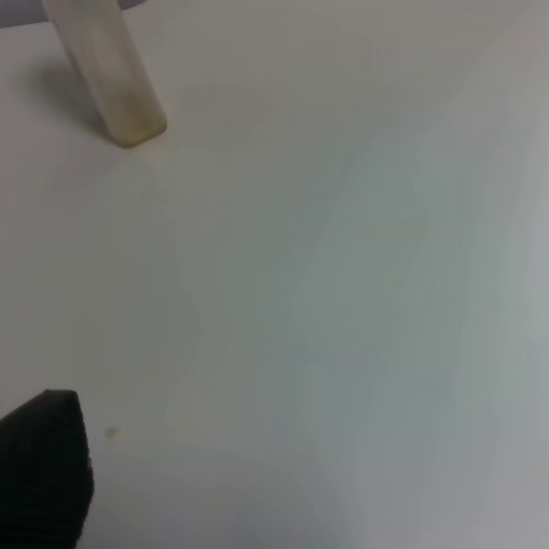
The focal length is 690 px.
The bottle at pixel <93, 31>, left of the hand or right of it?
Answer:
left
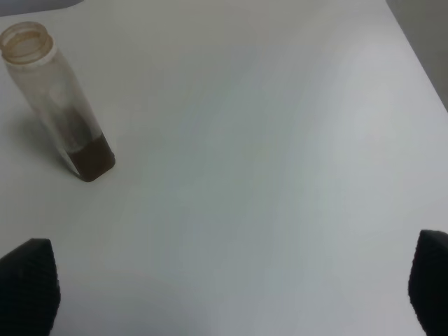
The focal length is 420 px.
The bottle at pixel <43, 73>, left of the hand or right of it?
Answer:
left
